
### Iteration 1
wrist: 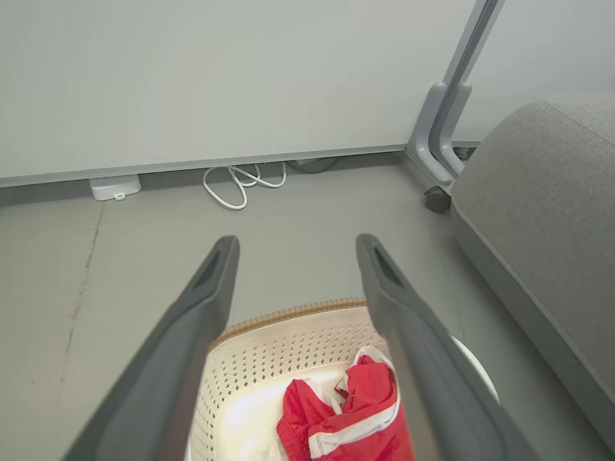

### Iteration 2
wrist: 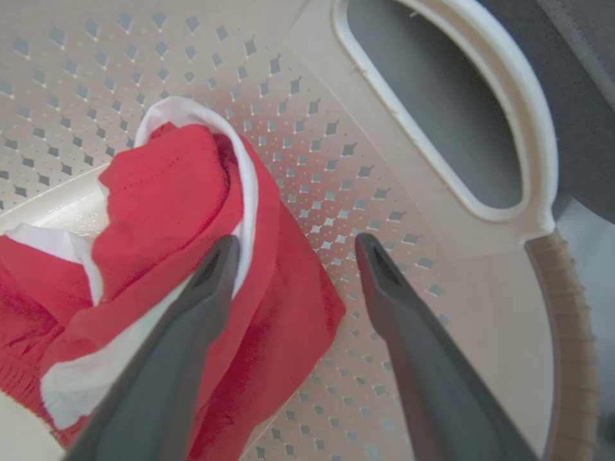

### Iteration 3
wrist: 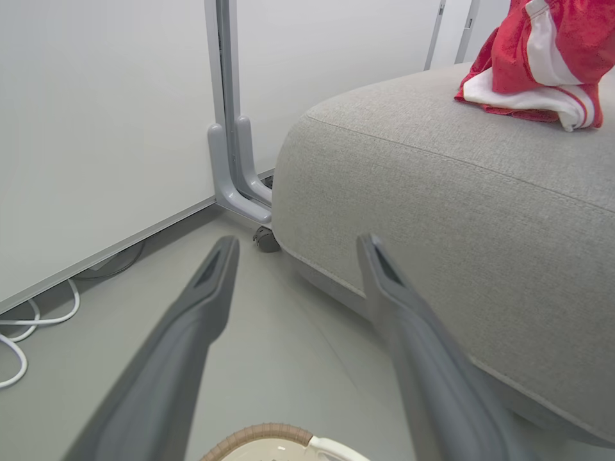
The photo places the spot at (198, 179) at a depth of 0.67 m.
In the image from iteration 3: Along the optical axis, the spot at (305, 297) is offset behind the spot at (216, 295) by 0.52 m.
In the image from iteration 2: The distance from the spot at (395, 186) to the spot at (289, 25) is 0.07 m.
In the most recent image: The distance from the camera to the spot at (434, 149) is 0.33 m.
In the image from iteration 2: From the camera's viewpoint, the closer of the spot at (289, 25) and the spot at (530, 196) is the spot at (530, 196).
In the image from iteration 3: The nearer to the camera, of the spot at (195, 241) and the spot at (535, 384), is the spot at (535, 384).
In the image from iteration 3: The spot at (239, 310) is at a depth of 0.57 m.
